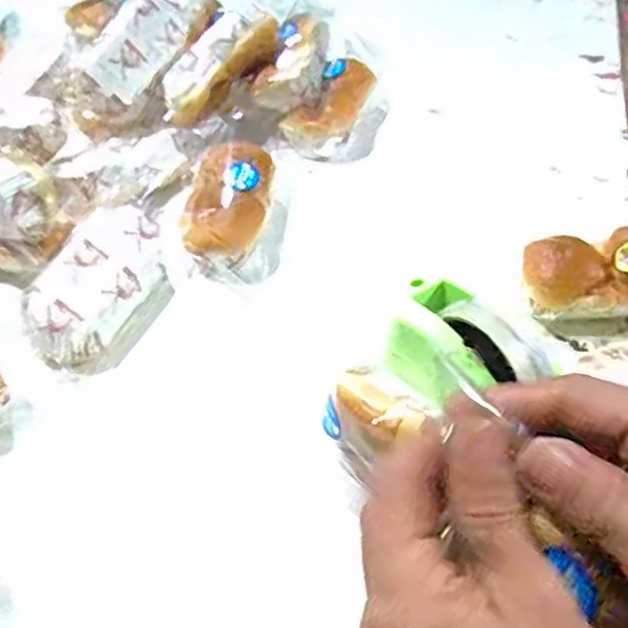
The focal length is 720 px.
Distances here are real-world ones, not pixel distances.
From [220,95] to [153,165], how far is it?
119 mm

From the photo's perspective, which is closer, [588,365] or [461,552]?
[461,552]

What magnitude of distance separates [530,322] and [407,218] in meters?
0.17

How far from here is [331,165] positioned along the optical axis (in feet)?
2.46

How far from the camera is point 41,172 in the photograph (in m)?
0.60

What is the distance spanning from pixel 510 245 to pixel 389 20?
1.389 feet

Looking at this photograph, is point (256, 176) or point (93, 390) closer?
point (93, 390)

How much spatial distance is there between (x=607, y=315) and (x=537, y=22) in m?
0.59

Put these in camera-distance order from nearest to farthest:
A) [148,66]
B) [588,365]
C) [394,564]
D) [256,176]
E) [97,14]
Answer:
[394,564]
[588,365]
[256,176]
[148,66]
[97,14]

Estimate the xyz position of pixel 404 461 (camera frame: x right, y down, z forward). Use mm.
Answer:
(28, 46, 222)

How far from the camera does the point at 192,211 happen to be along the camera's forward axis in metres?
0.62

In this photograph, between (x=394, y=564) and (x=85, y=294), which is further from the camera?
(x=85, y=294)

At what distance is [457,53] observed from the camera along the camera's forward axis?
909 millimetres

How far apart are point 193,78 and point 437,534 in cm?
63.5

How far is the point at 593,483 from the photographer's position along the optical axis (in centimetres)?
21.6

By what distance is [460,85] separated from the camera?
85.9 cm

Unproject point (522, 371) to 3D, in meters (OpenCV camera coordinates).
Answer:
(0.121, 0.034, 0.416)

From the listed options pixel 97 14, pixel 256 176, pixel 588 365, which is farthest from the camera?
pixel 97 14

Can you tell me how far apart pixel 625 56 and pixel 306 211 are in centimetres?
47.9

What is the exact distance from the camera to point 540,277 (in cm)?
57.2

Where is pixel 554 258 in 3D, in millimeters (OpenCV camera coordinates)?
(194, -45, 577)

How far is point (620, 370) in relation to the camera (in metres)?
0.56

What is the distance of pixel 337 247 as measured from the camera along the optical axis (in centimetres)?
67.1
